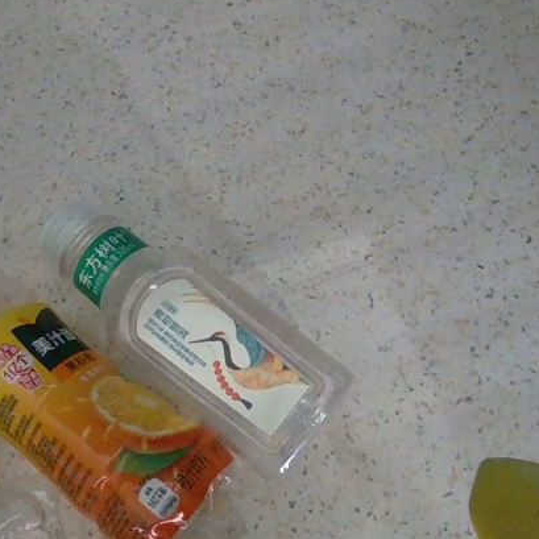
From which side should air be blown at the orange juice bottle at (132,463) to move it away from the photo's middle, right or left?
Right
Measuring distance in pixels from the image's bottom edge, which of the bird-labelled bottle at (237,368) or the orange juice bottle at (132,463) is closer?
The orange juice bottle
